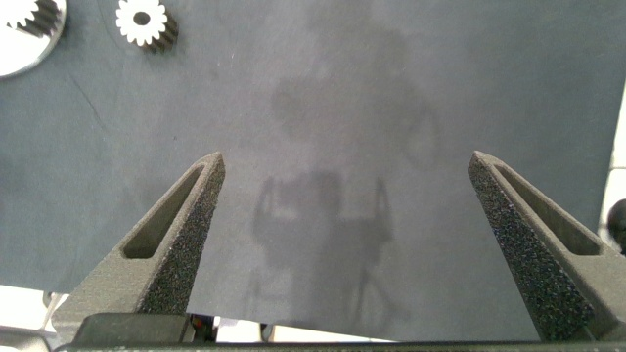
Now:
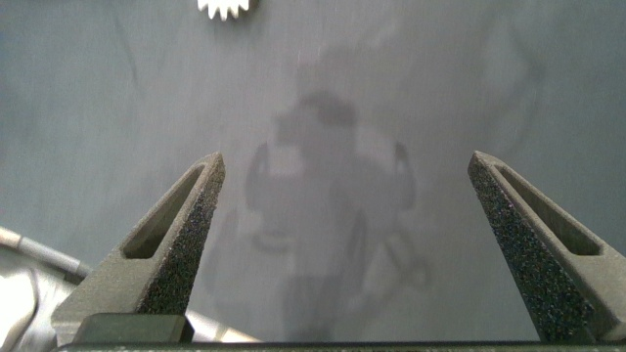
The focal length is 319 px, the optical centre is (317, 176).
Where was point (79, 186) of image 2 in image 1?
[69, 222]
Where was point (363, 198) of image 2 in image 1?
[307, 156]
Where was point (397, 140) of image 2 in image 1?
[317, 100]
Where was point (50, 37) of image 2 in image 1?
[23, 107]
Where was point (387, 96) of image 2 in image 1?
[297, 69]
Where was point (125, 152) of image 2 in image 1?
[102, 179]
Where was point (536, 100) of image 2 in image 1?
[411, 36]
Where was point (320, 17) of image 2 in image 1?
[226, 28]
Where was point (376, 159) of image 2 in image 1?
[306, 121]
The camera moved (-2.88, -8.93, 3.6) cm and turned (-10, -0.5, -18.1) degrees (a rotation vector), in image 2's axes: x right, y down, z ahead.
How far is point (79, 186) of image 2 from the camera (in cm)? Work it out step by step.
Same point in image 1: (69, 222)
Lens distortion: small
Corrected for the turn = (69, 222) rotated by (10, 0.5, 18.1) degrees = (77, 88)
Parallax in y = 88 - 186 = -98 px
Pixels from centre = 88 - 176 = -88 px
Depth = (focal length · move down - pixels from centre · move ahead) / parallax = (319 · (-8.93) - (-88) · 3.6) / (-98) = (-2848.67 - (-316.8)) / (-98) = -2531.87 / (-98) = 25.8 cm
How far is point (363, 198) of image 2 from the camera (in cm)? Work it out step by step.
Same point in image 1: (307, 156)
Lens distortion: small
Corrected for the turn = (307, 156) rotated by (10, 0.5, 18.1) degrees = (325, 98)
Parallax in y = 98 - 198 = -100 px
Pixels from centre = 98 - 176 = -78 px
Depth = (focal length · move down - pixels from centre · move ahead) / parallax = (319 · (-8.93) - (-78) · 3.6) / (-100) = (-2848.67 - (-280.8)) / (-100) = -2567.87 / (-100) = 25.7 cm
